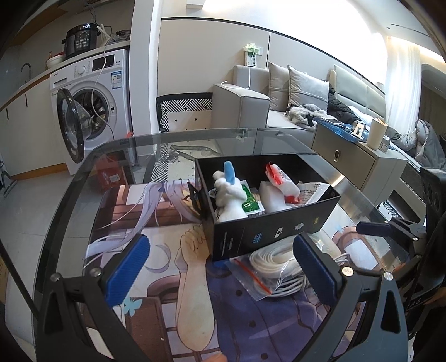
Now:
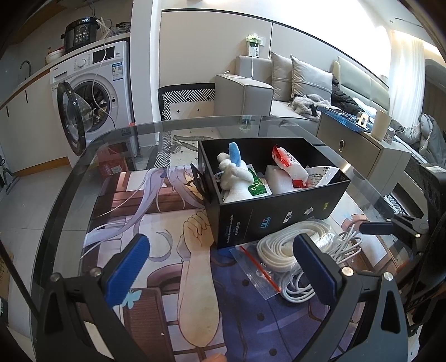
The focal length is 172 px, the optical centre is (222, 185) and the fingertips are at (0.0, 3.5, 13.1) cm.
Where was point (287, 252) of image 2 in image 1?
[278, 260]
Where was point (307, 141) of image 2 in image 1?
[300, 157]
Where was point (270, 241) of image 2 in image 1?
[262, 252]
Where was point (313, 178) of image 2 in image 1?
[304, 194]
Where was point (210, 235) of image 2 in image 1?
[206, 248]
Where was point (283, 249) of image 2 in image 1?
[274, 258]
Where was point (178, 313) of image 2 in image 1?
[176, 320]
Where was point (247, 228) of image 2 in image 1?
[240, 243]
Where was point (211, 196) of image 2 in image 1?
[206, 213]
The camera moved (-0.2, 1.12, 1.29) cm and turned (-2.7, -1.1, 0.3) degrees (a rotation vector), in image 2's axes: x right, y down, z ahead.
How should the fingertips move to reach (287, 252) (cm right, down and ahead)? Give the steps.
Same point in image 1: (278, 260)
Lens distortion: too large to triangulate
Depth ~ 16.3 cm
Right of the camera ~ 7.0 cm
Down from the camera ~ 7.2 cm
Offset = (right, down, depth) - fingertips = (7.0, 7.2, 16.3) - (0.0, 3.5, 13.1) = (7.0, 3.7, 3.2) cm
Between the fingers? no
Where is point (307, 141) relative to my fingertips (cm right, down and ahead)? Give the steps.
Same point in image 1: (300, 157)
Lens distortion: too large to triangulate
Depth ~ 24.9 cm
Right of the camera ~ 13.9 cm
Down from the camera ~ -7.1 cm
Offset = (right, down, depth) - fingertips = (13.9, -7.1, 24.9) - (0.0, 3.5, 13.1) = (13.9, -10.6, 11.8) cm
Between the fingers? no
